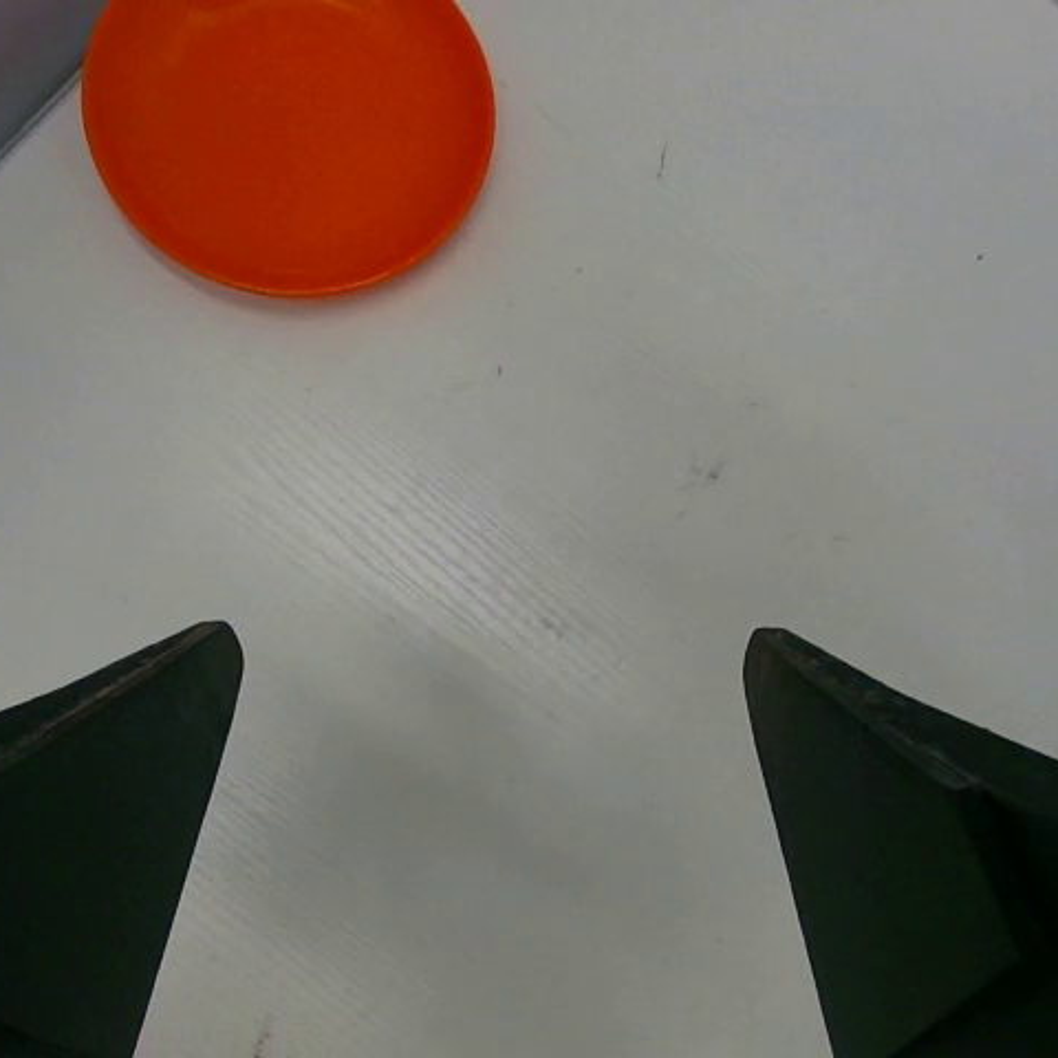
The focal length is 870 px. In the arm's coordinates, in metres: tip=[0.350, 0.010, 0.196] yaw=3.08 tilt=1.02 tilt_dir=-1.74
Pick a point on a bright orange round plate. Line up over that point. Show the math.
Bright orange round plate: pixel (296, 144)
Where the gripper would land: (425, 647)
Error right in the image ≈ -0.055 m
Error up in the image ≈ 0.192 m
Image right, in the arm's axes = (cos(yaw), sin(yaw)) = (cos(3.08), sin(3.08)) = (-0.998, 0.062)
Image up, in the arm's axes = (-sin(yaw), cos(yaw)) = (-0.062, -0.998)
Move = error right × image right + error up × image up = -0.055 × (-0.998, 0.062) + 0.192 × (-0.062, -0.998) = (0.043, -0.195) m
Goal = tip + move = (0.350, 0.010) + (0.043, -0.195) = (0.393, -0.185) m
Distance to move = √(0.043² + (-0.195)²) = 0.200 m
Already lined up (within 0.02 m)? 0.200 ≥ 0.02, so no
